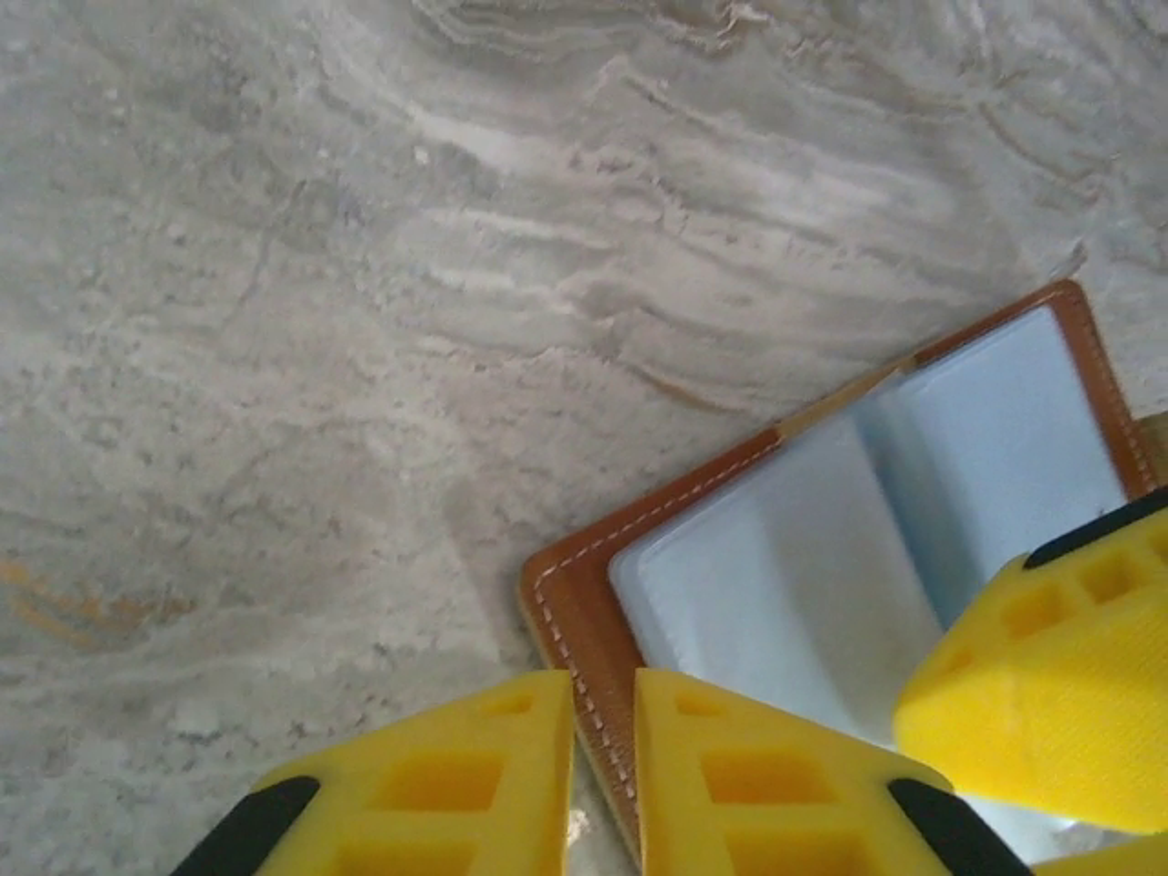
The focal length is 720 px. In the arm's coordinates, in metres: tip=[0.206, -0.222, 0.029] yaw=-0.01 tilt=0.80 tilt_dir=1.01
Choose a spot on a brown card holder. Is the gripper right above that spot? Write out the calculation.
Brown card holder: pixel (577, 625)
Going straight down, the gripper lands at: (546, 691)
Offset right in the image ~ 0.003 m
Offset up in the image ~ 0.010 m
Image right, in the arm's axes = (cos(yaw), sin(yaw)) = (cos(-0.01), sin(-0.01)) = (1.000, -0.010)
Image up, in the arm's axes = (-sin(yaw), cos(yaw)) = (0.010, 1.000)
Move = offset right * image right + offset up * image up = 0.003 * (1.000, -0.010) + 0.010 * (0.010, 1.000) = (0.003, 0.010) m
Target = tip + move = (0.206, -0.222) + (0.003, 0.010) = (0.209, -0.212) m
Length of the move = sqrt(0.003**2 + 0.010**2) = 0.010 m
Lined up (within 0.02 m)? 0.010 < 0.02, so yes
